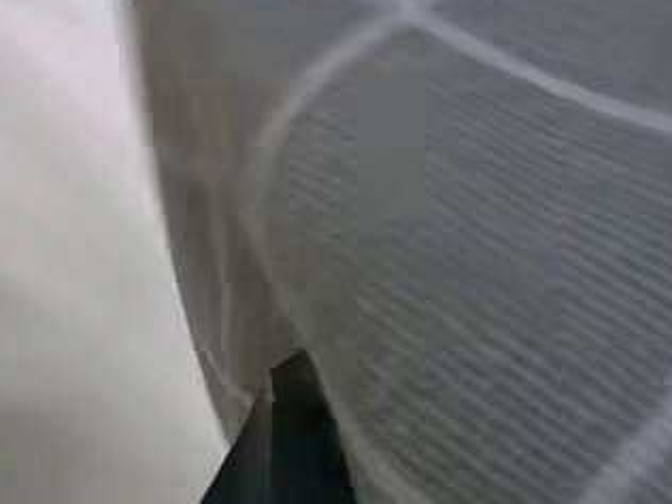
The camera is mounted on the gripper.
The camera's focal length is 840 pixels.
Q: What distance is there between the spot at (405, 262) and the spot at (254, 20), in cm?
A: ~3.8 centimeters
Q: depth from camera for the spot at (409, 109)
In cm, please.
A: 7.7 centimeters or so.
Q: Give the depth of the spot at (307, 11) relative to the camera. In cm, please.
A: It's about 9.0 centimeters away.
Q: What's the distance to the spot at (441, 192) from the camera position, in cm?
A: Somewhere near 7.0 centimeters.
